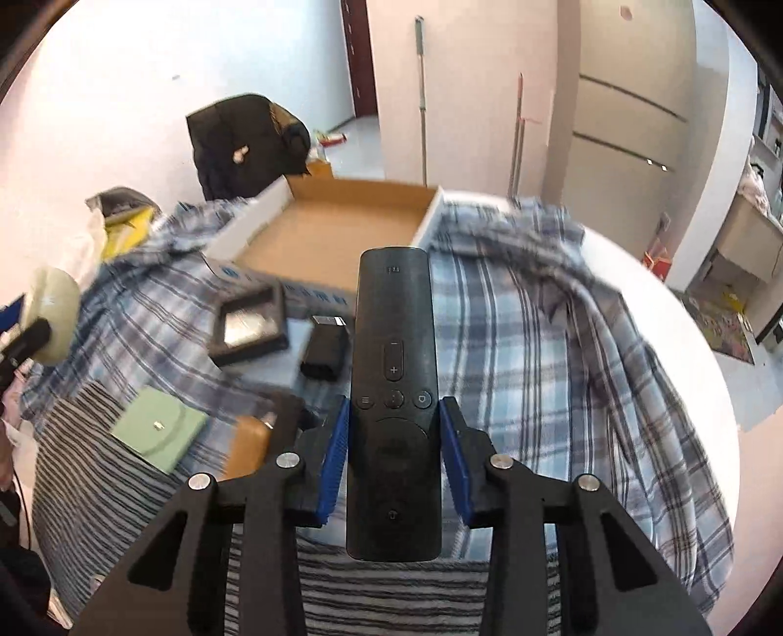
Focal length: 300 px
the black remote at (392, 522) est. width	3.3 cm
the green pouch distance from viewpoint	19.6 cm
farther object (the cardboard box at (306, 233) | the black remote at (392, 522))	The cardboard box
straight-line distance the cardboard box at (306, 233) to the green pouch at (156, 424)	28.4 cm
